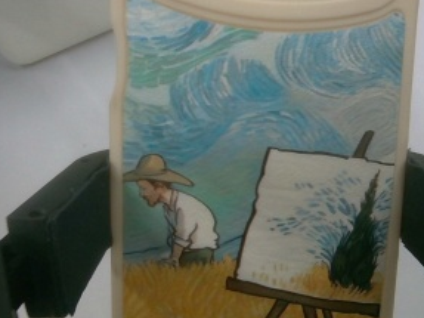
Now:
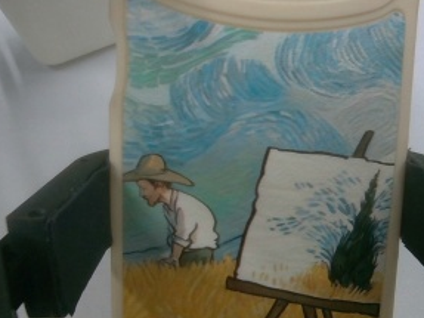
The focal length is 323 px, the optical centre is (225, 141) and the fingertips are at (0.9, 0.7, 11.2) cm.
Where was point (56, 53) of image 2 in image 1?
[28, 53]
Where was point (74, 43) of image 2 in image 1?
[44, 42]
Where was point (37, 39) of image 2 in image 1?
[7, 38]
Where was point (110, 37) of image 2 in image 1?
[83, 35]
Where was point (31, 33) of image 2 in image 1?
[1, 33]
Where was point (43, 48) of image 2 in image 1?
[14, 47]
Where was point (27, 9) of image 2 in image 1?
out of view
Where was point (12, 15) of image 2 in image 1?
out of view
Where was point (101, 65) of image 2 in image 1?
[73, 63]
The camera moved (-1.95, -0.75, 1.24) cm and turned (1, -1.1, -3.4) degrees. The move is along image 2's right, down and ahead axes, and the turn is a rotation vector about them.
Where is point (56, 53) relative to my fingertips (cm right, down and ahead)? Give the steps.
Match in image 1: (28, 53)
Lens distortion: small, but the point shifts too little to triangulate reliably
Depth ≈ 28.5 cm
Right of the camera = (x − centre x) × depth ÷ focal length = (56 − 225) × 28.5 ÷ 323 = -14.9 cm
Down from the camera = (y − centre y) × depth ÷ focal length = (53 − 141) × 28.5 ÷ 323 = -7.8 cm
From the fingertips = (right, down, depth) − fingertips = (-14.9, -7.8, 28.5) − (0.9, 0.7, 11.2) = (-15.8, -8.5, 17.3) cm
Would closing now pinch that exact spot? no
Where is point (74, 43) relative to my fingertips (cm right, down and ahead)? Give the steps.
Match in image 1: (44, 42)
Lens distortion: small
With the camera's turn undone = (44, 42) rotated by (-1, 1.1, 3.4) degrees = (59, 39)
Shift in x = 59 − 74 = -15 px
Pixels from centre = 59 − 225 = -166 px
Depth = (focal length × move right − pixels from centre × move ahead) ÷ shift = (323 × (-1.95) − (-166) × 1.24) ÷ (-15) = (-629.85 − (-205.84)) ÷ (-15) = -424.01 ÷ (-15) = 28.3 cm
Right of the camera = (x − centre x) × depth ÷ focal length = (74 − 225) × 28.3 ÷ 323 = -13.2 cm
Down from the camera = (y − centre y) × depth ÷ focal length = (43 − 141) × 28.3 ÷ 323 = -8.6 cm
From the fingertips = (right, down, depth) − fingertips = (-13.2, -8.6, 28.3) − (0.9, 0.7, 11.2) = (-14.1, -9.3, 17.1) cm
Would closing now pinch that exact spot? no
